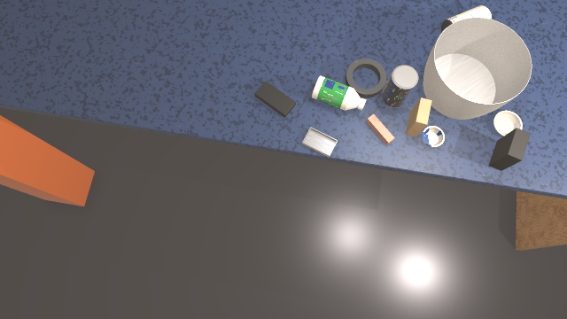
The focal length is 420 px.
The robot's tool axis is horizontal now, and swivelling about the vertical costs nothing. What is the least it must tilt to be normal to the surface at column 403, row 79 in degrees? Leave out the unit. 90
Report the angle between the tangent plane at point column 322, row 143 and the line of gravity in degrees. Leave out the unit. 90
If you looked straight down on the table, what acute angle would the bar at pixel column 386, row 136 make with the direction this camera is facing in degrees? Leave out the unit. 37
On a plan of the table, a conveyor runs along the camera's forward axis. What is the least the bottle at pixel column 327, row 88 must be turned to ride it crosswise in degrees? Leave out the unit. 23
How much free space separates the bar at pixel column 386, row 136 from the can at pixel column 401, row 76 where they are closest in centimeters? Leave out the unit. 5.2
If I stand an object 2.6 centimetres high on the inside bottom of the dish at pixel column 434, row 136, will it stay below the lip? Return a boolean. False
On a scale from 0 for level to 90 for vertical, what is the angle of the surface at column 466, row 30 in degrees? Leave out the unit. 85
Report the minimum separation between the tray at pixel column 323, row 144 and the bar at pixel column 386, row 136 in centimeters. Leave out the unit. 9.9
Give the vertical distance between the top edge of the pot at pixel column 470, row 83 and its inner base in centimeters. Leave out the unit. 14.1
